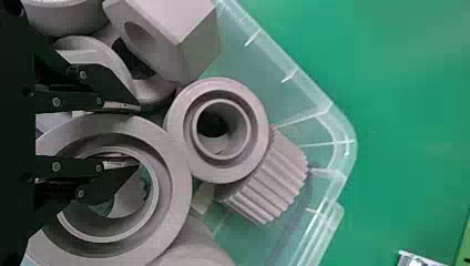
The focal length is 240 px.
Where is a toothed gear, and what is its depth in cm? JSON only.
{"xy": [259, 196], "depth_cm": 23.3}
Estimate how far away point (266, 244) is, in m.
0.232
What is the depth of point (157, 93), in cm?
24.9
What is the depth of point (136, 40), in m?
0.213
